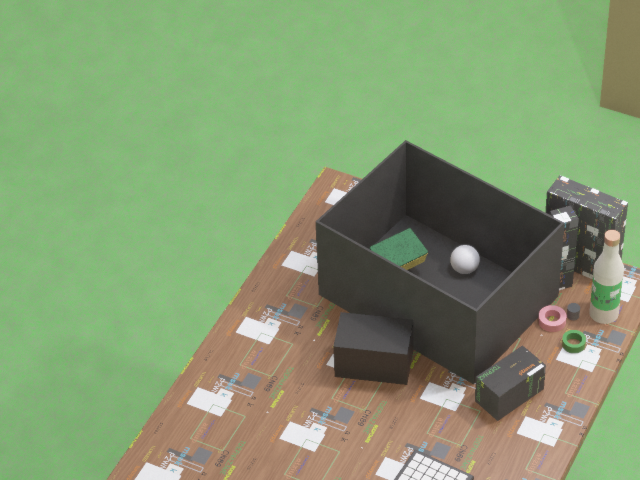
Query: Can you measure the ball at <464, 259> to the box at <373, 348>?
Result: 34 centimetres
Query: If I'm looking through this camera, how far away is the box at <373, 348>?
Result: 391 centimetres
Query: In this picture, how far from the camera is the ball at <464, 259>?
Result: 412 centimetres
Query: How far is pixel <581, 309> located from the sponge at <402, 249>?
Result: 39 centimetres
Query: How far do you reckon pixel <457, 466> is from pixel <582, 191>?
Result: 64 centimetres
